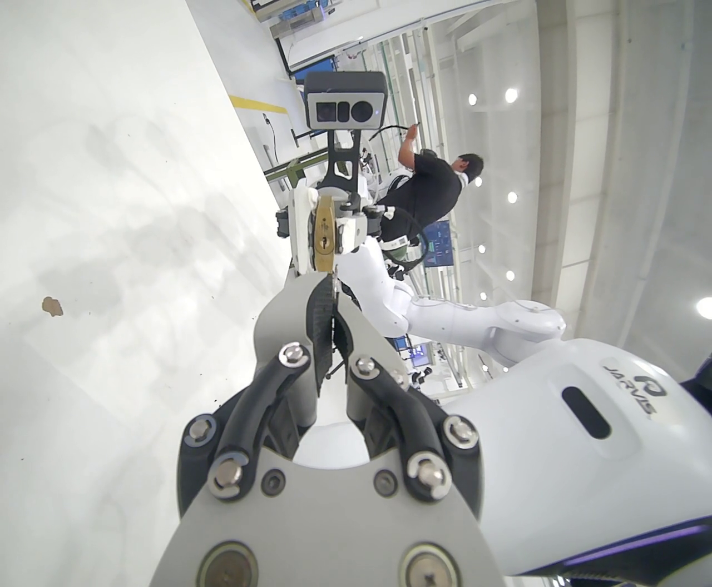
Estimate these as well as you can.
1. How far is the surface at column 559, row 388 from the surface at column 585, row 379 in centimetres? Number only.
3.2
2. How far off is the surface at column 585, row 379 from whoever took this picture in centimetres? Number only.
31.3
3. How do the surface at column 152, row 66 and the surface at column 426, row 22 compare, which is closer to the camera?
surface at column 152, row 66
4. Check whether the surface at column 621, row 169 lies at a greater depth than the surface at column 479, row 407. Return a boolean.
True
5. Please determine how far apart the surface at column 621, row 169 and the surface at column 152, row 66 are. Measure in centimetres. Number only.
392.7
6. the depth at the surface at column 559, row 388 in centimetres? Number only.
32.6
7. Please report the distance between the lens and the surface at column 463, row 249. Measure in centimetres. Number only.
546.5
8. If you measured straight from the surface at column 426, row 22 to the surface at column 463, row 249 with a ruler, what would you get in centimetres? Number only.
376.4
